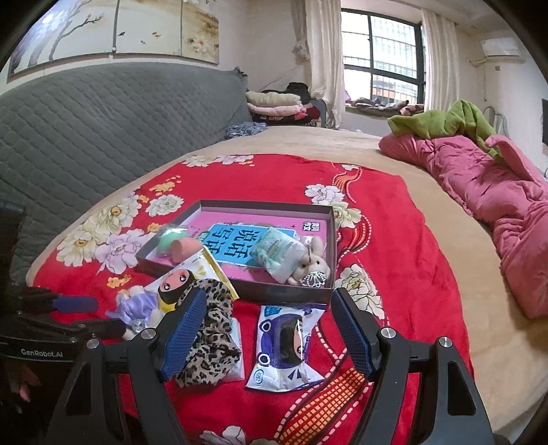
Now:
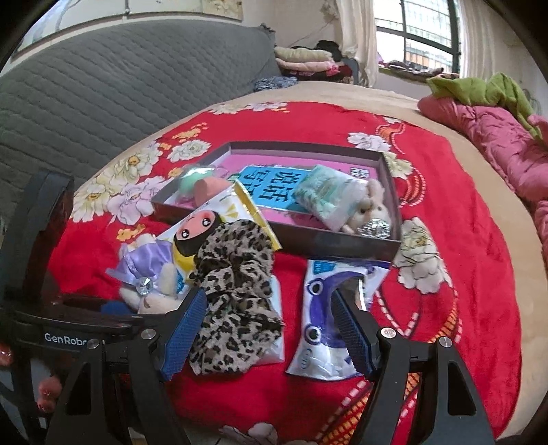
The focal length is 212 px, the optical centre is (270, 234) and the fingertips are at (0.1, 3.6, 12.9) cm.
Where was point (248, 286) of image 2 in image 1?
[214, 326]
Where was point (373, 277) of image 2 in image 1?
[310, 317]
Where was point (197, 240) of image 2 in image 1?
[176, 292]
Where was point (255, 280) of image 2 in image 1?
[219, 321]
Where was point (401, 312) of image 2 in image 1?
[336, 342]
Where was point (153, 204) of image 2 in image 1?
[137, 258]
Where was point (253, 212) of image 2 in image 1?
[217, 271]
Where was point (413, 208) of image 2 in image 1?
[355, 255]
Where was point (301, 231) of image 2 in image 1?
[255, 285]
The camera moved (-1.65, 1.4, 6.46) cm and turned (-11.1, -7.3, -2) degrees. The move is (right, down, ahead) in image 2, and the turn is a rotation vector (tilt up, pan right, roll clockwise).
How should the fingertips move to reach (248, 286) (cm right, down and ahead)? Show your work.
Match in image 1: (214, 326)
Lens distortion: small
Without the rotation = (214, 326) rotated by (11.1, 7.3, 2) degrees = (242, 277)
Shift in y = 277 − 286 = -9 px, too small to triangulate
Depth ≈ 13.4 cm
Right of the camera = (x − centre x) × depth / focal length = (248 − 270) × 13.4 / 212 = -1.4 cm
Down from the camera = (y − centre y) × depth / focal length = (286 − 234) × 13.4 / 212 = 3.3 cm
From the fingertips = (right, down, depth) − fingertips = (-1.4, 3.3, 13.4) − (0.1, 3.6, 12.9) = (-1.5, -0.3, 0.5) cm
Is that point where the fingertips would close? maybe
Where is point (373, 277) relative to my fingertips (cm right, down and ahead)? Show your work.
Match in image 1: (310, 317)
Lens distortion: too large to triangulate
Depth ≈ 16.1 cm
Right of the camera ≈ 8.7 cm
Down from the camera ≈ 3.6 cm
From the fingertips = (right, down, depth) − fingertips = (8.7, 3.6, 16.1) − (0.1, 3.6, 12.9) = (8.6, 0.0, 3.2) cm
Is that point where the fingertips would close? no
